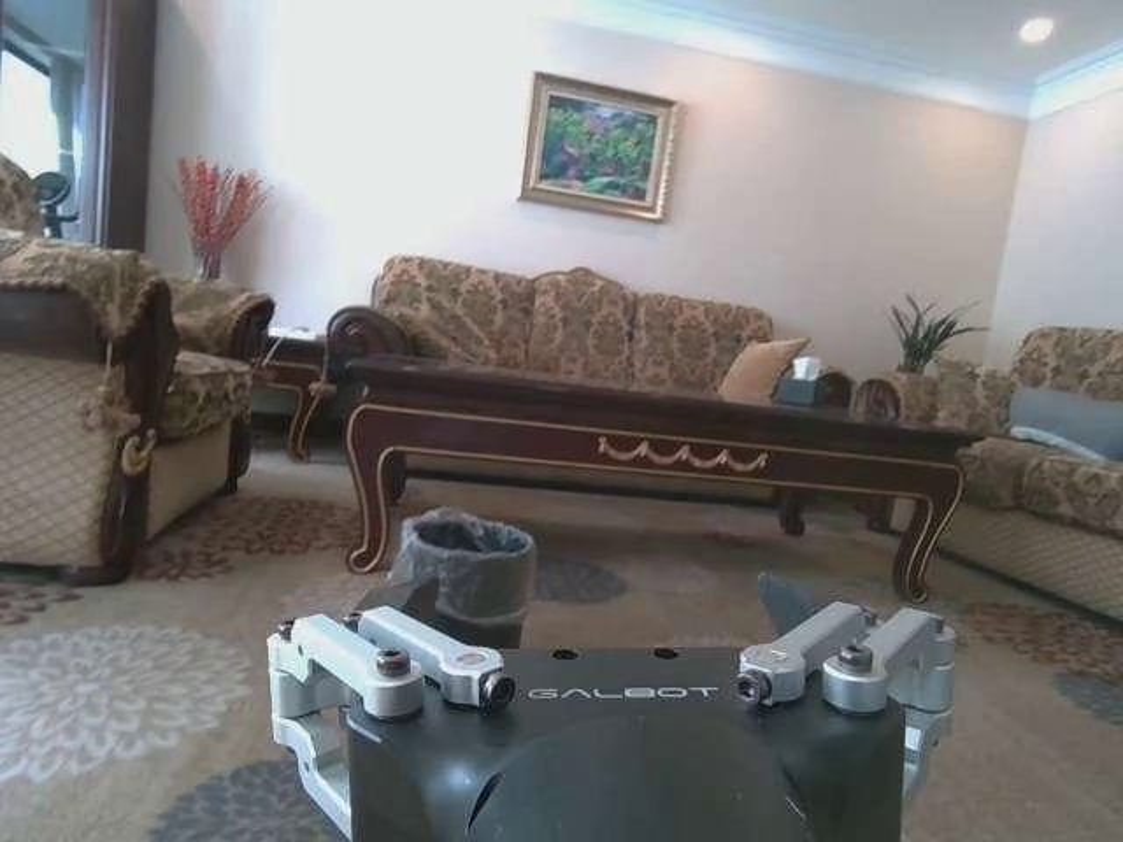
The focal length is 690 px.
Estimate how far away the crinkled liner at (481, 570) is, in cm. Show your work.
True span ≈ 22.5 cm
Opposite edges: (403, 548), (533, 586)
Apparent span = √((533 - 403)² + (586 - 548)²) = 135 px
Distance = focal length × true span / apparent span = 690 × 22.5 / 135 = 115.0 cm
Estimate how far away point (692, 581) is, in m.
1.958
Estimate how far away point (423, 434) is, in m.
1.675
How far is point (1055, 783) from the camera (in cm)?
111.3
